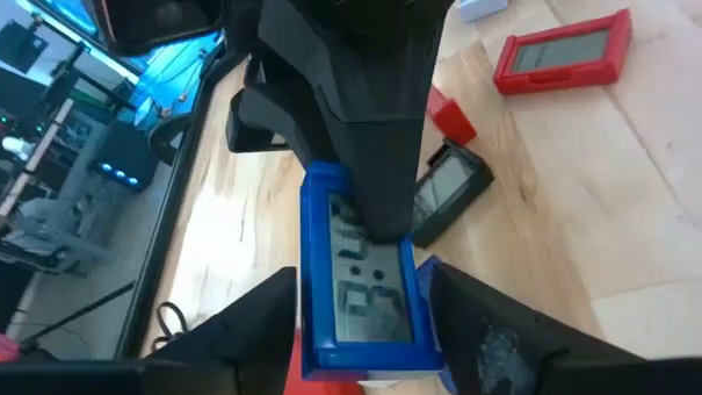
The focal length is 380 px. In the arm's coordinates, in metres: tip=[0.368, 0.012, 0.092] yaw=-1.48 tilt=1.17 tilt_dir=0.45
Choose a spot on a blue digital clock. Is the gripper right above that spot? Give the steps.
Blue digital clock: at (368, 335)
Spot straight below the gripper: (367, 278)
Error right in the image ~ 0.002 m
Error up in the image ~ -0.019 m
Image right, in the arm's axes = (cos(yaw), sin(yaw)) = (cos(-1.48), sin(-1.48)) = (0.091, -0.996)
Image up, in the arm's axes = (-sin(yaw), cos(yaw)) = (0.996, 0.091)
Move = error right * image right + error up * image up = 0.002 * (0.091, -0.996) + (-0.019) * (0.996, 0.091) = (-0.019, -0.004) m
Target = tip + move = (0.368, 0.012) + (-0.019, -0.004) = (0.349, 0.008) m
Distance to move = sqrt((-0.019)**2 + (-0.004)**2) = 0.019 m
Lined up (within 0.02 m)? 0.019 < 0.02, so yes
